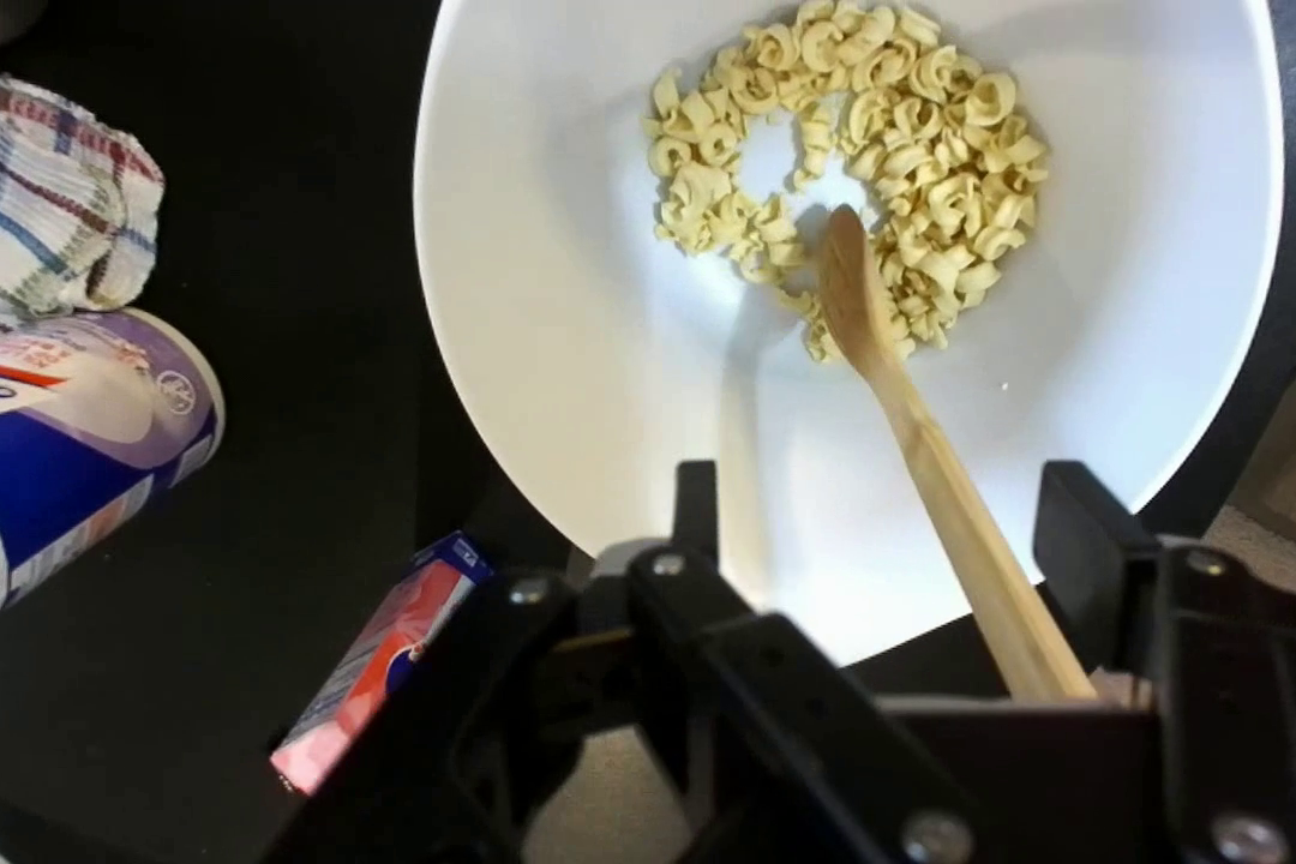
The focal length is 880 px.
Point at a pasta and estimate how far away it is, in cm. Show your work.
Location: (898, 103)
Opposite edges: (713, 62), (995, 281)
Apparent size = √((995 - 713)² + (281 - 62)²) = 357 px
True size ≈ 14.8 cm
Distance from the camera = focal length · true size / apparent size = 880 · 14.8 / 357 = 36.5 cm
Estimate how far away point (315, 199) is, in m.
0.458
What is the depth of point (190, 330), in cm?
49.1
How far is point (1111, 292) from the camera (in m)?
0.328
